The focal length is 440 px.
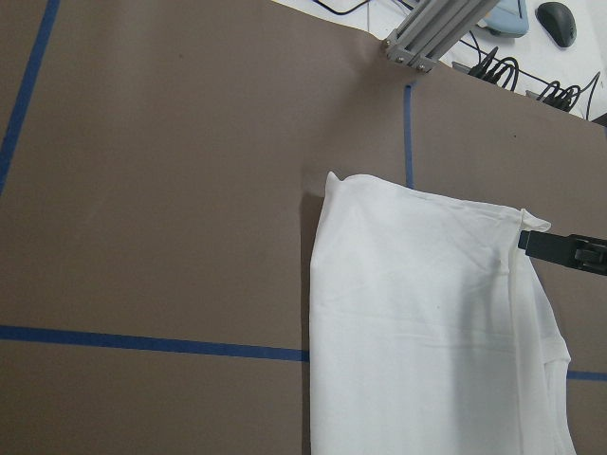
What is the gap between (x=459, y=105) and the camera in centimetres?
59.6

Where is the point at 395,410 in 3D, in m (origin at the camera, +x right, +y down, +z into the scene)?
(0.086, 0.172, 0.418)

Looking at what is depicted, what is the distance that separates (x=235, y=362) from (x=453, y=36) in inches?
17.33

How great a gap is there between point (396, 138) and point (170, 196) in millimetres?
280

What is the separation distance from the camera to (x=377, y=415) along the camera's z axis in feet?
1.344

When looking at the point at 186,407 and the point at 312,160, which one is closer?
the point at 186,407

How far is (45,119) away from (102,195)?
0.081 meters

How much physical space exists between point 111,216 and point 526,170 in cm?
53.5

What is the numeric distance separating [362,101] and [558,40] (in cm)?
68.3

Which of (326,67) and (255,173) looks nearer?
(255,173)

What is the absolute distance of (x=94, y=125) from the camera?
0.390m

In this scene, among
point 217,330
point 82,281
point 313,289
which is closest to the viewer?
point 82,281

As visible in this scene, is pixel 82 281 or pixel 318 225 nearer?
pixel 82 281

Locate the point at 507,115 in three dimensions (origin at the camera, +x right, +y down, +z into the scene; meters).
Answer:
(0.293, -0.165, 0.633)

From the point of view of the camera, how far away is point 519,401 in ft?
1.576

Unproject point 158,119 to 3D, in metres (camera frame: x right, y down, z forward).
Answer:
(-0.137, -0.104, 0.416)

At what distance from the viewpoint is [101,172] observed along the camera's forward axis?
0.380 meters

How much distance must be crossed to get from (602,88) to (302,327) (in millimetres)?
941

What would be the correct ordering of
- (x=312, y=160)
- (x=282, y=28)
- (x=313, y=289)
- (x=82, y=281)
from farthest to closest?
(x=282, y=28) → (x=312, y=160) → (x=313, y=289) → (x=82, y=281)

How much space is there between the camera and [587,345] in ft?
1.820

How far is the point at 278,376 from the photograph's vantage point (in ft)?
1.273

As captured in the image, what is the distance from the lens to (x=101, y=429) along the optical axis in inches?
12.74

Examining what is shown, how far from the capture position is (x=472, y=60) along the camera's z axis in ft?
2.534
